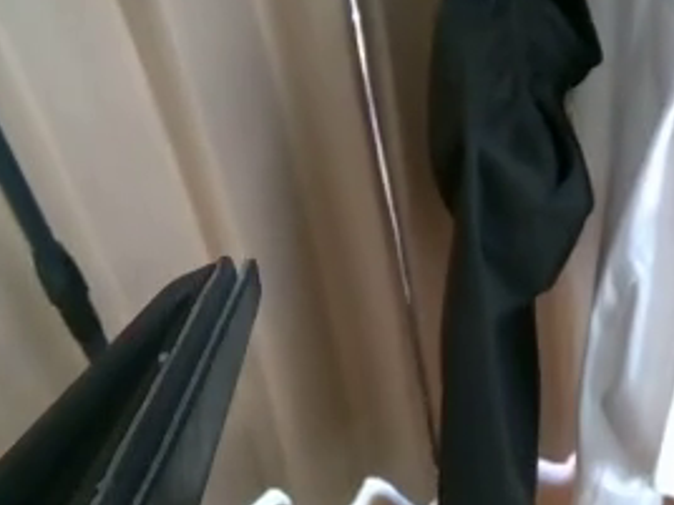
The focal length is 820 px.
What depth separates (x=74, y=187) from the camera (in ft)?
3.202

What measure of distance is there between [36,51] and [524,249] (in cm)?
54.2

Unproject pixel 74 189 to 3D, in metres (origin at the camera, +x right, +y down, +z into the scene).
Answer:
(-0.284, -0.067, 0.979)

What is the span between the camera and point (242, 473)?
52.86 inches

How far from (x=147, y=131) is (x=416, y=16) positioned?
0.312 meters

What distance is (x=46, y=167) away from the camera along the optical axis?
3.157ft

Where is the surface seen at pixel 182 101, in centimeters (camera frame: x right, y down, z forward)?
(-15.5, -15.6, 90.9)

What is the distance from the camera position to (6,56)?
0.883 metres

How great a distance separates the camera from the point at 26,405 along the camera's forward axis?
119.8 cm

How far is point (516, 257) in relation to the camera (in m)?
0.601

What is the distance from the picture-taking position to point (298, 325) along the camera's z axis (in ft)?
3.634

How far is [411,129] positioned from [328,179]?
4.42 inches

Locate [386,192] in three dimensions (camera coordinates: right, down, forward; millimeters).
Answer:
(60, -71, 982)

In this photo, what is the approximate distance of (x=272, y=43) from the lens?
0.869 meters

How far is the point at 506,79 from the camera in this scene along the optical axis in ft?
1.871

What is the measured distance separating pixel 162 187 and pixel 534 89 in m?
0.518

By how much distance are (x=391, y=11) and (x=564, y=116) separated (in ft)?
1.041

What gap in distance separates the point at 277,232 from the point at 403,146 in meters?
0.187
